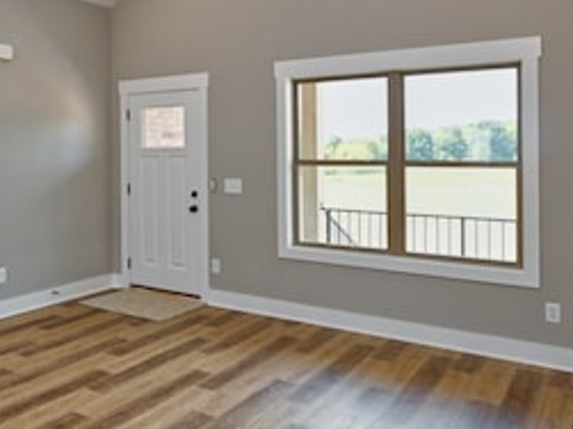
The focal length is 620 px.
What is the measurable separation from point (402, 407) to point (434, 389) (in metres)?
0.39

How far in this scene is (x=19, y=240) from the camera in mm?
5375

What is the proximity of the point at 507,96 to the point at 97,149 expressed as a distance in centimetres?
383

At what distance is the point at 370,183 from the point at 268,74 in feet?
4.24

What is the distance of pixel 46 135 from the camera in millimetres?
5576

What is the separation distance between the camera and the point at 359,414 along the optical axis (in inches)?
150

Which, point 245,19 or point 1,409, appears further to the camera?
point 245,19

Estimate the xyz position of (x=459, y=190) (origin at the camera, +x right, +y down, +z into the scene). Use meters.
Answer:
(1.22, -0.22, 4.92)

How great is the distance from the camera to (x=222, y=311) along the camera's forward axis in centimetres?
572

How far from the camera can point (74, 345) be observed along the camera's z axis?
4620 mm

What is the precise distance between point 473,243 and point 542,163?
758 mm

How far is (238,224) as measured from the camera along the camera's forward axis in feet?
18.8

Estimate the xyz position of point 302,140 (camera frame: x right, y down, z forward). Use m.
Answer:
(0.09, -0.68, 5.54)

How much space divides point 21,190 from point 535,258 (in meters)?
4.16

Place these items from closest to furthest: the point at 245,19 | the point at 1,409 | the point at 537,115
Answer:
1. the point at 1,409
2. the point at 537,115
3. the point at 245,19

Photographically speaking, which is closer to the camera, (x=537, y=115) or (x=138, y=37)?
(x=537, y=115)

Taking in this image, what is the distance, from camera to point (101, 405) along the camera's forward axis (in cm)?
366

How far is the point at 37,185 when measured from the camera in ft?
18.2

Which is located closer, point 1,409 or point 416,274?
point 1,409

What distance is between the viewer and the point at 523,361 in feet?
15.7

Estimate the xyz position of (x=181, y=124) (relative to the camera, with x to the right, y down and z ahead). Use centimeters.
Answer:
(-107, -91, 595)

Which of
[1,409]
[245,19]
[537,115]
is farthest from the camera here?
[245,19]

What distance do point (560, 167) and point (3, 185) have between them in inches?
172
